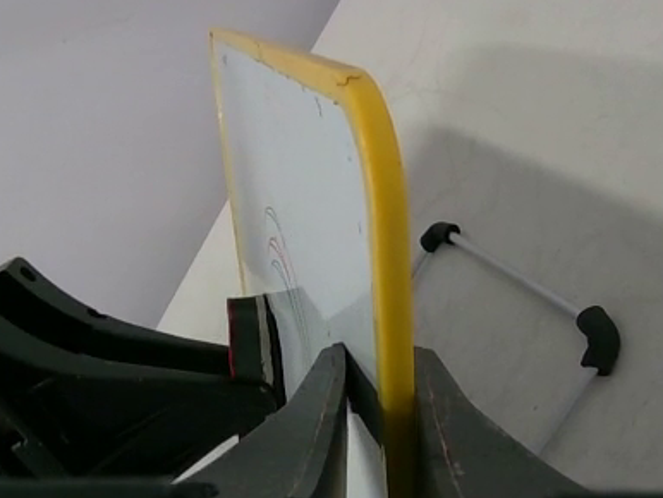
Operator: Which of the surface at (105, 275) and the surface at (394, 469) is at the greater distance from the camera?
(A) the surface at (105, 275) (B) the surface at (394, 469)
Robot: (A) the surface at (105, 275)
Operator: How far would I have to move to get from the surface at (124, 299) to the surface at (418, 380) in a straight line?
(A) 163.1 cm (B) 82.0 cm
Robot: (B) 82.0 cm
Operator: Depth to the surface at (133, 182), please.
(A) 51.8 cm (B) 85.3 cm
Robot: (B) 85.3 cm
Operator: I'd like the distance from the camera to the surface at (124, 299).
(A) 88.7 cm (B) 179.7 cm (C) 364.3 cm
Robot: (A) 88.7 cm
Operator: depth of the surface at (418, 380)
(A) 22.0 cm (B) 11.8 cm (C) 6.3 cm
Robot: (B) 11.8 cm
